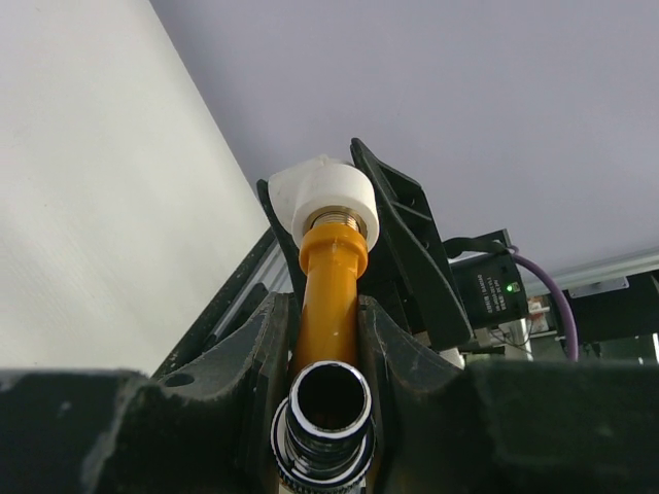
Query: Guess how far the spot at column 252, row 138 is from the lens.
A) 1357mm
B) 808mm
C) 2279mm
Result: B
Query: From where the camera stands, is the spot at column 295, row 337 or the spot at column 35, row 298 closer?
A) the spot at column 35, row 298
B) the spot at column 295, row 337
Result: B
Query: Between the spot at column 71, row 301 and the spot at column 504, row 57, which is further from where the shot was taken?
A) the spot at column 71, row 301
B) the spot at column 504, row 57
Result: B
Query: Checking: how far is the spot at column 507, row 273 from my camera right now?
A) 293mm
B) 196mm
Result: A
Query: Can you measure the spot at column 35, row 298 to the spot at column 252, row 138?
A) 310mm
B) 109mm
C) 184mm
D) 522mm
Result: D
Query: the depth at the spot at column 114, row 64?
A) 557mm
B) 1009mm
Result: A
